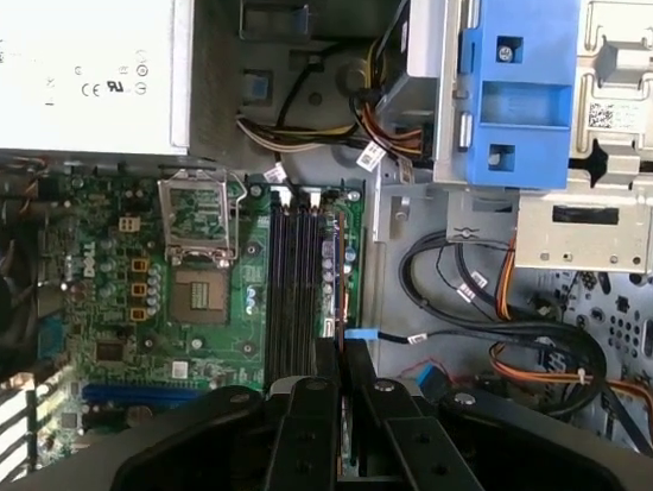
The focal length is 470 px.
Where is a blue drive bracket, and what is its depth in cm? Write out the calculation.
Pixel: (519, 77)
Edges: (461, 79), (573, 88)
Span in the image = sqrt((573 - 461)^2 + (88 - 79)^2) = 112 px
True span ≈ 4.5 cm
Distance from the camera = focal length * true span / span in the image = 470 * 4.5 / 112 = 18.9 cm
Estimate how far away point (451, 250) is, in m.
0.362
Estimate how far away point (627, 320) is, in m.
0.274
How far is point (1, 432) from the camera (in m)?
0.326
